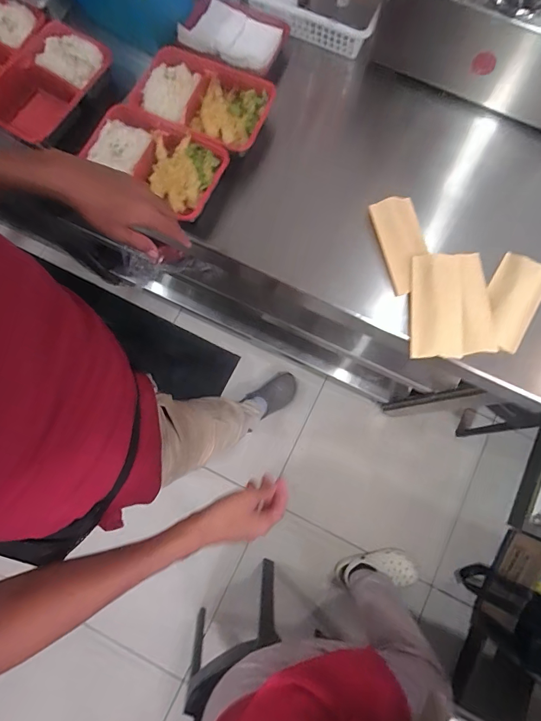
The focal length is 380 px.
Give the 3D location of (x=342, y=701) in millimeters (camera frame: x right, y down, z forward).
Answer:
(126, 601, 664)

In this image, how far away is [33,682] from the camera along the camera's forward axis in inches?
44.32

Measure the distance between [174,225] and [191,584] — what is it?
1.139 m

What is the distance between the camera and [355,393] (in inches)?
52.63

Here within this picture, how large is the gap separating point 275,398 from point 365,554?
0.586 meters

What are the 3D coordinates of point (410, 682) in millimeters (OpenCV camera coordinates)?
(292, 674, 790)

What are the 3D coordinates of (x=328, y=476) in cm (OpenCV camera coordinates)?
(19.6, 39.3, 128.0)

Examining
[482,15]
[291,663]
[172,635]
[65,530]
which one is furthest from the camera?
[172,635]

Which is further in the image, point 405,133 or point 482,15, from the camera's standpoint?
point 405,133

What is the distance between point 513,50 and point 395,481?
1.158m

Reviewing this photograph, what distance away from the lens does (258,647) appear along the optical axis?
79.8cm

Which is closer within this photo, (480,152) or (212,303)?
(480,152)

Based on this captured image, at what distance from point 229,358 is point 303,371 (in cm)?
26.9

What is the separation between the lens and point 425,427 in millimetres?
1349

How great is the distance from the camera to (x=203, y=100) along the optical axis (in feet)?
2.038

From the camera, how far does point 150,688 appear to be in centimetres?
115.2

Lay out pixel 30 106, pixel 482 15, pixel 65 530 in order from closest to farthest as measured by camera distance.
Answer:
pixel 65 530, pixel 482 15, pixel 30 106

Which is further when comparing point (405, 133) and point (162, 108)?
point (405, 133)

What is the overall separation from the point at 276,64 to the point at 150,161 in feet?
1.117

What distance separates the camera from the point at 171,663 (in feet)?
3.823

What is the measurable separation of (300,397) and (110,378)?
3.260 ft

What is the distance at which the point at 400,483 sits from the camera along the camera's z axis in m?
1.308

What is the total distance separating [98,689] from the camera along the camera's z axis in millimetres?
1144
